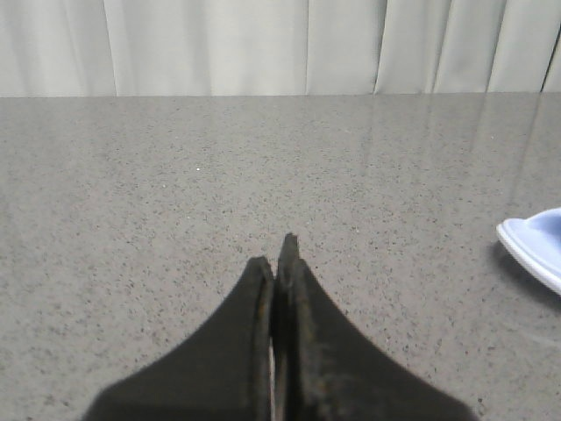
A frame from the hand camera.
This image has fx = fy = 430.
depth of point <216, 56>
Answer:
711 mm.
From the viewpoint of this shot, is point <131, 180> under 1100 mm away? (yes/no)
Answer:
Yes.
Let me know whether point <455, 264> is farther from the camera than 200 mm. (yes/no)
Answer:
Yes.
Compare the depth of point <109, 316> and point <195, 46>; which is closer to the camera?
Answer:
Point <109, 316>.
